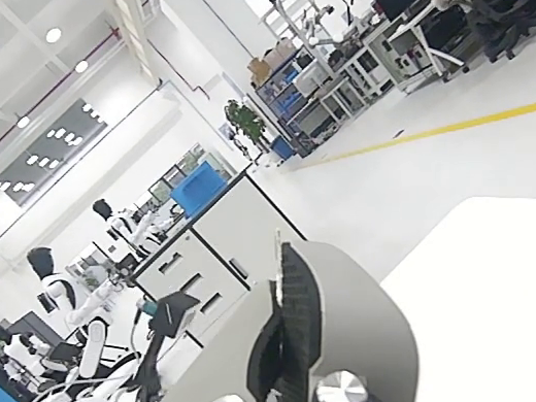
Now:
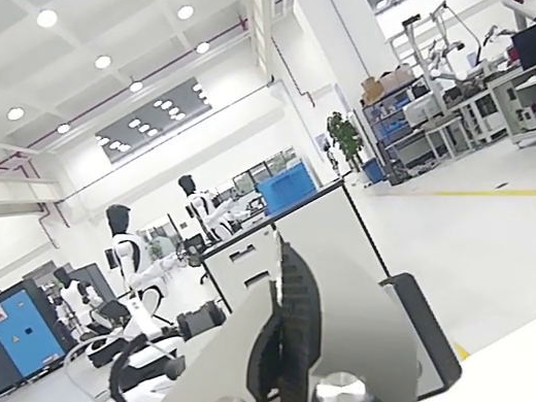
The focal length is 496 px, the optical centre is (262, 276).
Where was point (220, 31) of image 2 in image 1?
[94, 46]
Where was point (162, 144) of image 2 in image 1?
[66, 174]
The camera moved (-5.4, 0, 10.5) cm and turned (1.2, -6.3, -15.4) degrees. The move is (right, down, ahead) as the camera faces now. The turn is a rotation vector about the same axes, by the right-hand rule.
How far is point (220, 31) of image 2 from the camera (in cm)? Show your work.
Match in image 1: (94, 46)
Lens distortion: too large to triangulate
Estimated depth ≈ 636.6 cm
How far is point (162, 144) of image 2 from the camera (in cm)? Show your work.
Match in image 1: (66, 174)
Lens distortion: small
Corrected for the turn = (66, 174) rotated by (-1.2, 6.3, 15.4) degrees = (158, 148)
Disparity in x = 158 − 162 = -4 px, too small to triangulate
Estimated depth ≈ 634.7 cm
